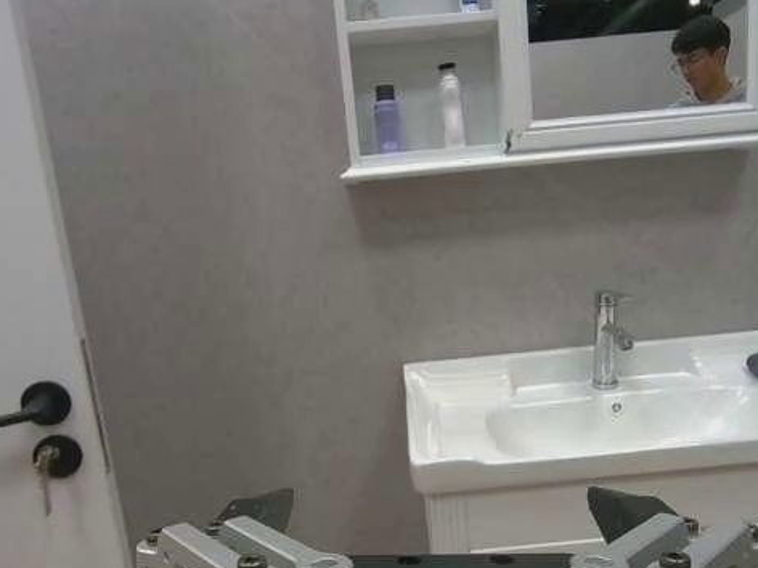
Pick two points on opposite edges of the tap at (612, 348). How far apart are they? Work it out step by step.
Actual span ~ 18.9 cm
Edge pixels: (611, 388), (615, 293)
Span in pixels = sqrt((615 - 611)**2 + (388 - 293)**2) = 95 px
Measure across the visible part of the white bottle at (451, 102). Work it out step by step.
Actual span ~ 15.4 cm
Edge pixels: (448, 63), (455, 146)
Span in pixels = sqrt((455 - 448)**2 + (146 - 63)**2) = 83 px
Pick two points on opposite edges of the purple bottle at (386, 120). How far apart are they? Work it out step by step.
Actual span ~ 11.7 cm
Edge pixels: (385, 85), (388, 151)
Span in pixels = sqrt((388 - 385)**2 + (151 - 85)**2) = 66 px
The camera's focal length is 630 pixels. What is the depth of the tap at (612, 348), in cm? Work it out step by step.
Distance = focal length * actual span / span in pixels = 630 * 18.9 / 95 = 125.3 cm
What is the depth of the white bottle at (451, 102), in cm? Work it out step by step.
Distance = focal length * actual span / span in pixels = 630 * 15.4 / 83 = 116.9 cm
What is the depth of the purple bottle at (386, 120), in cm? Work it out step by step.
Distance = focal length * actual span / span in pixels = 630 * 11.7 / 66 = 111.7 cm
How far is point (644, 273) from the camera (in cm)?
128.3
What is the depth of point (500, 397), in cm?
124.6
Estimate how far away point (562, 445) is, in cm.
119.3
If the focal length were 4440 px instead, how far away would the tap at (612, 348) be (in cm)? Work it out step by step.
Distance = focal length * actual span / span in pixels = 4440 * 18.9 / 95 = 883.3 cm
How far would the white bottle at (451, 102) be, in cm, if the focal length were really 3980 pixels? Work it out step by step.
Distance = focal length * actual span / span in pixels = 3980 * 15.4 / 83 = 738.5 cm
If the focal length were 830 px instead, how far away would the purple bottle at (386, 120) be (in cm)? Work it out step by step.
Distance = focal length * actual span / span in pixels = 830 * 11.7 / 66 = 147.1 cm
